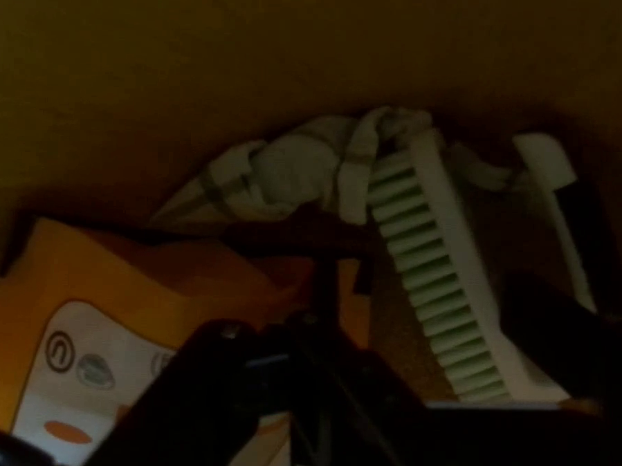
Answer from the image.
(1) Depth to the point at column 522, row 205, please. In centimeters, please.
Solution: 18.6
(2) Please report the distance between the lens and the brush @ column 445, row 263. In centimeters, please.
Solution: 16.2
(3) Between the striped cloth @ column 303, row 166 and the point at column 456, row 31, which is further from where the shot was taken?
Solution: striped cloth @ column 303, row 166
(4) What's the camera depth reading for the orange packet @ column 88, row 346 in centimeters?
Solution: 14.3
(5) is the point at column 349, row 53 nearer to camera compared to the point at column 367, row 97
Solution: yep
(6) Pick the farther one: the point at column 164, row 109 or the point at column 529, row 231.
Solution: point at column 529, row 231
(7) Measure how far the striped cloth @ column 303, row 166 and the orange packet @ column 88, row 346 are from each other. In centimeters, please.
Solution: 8.2
